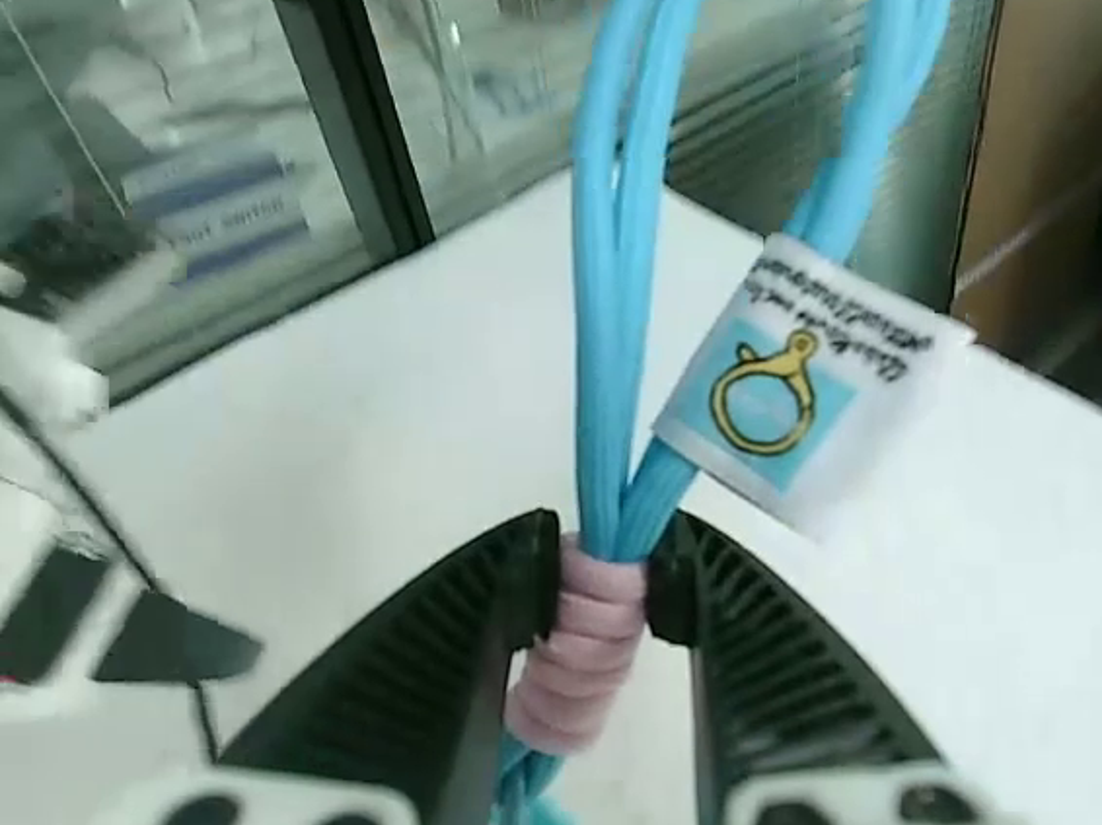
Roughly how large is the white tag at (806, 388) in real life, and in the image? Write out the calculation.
True size: about 3.3 cm
Edge pixels: (740, 491), (874, 284)
Size in the image = sqrt((874 - 740)^2 + (491 - 284)^2) = 247 px
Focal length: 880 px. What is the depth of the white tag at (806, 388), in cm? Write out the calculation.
Distance = focal length * true size / size in the image = 880 * 3.3 / 247 = 11.8 cm
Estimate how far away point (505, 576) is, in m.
0.116
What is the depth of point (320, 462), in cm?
53.7
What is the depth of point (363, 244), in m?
0.722
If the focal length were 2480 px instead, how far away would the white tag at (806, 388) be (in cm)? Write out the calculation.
Distance = focal length * true size / size in the image = 2480 * 3.3 / 247 = 33.1 cm
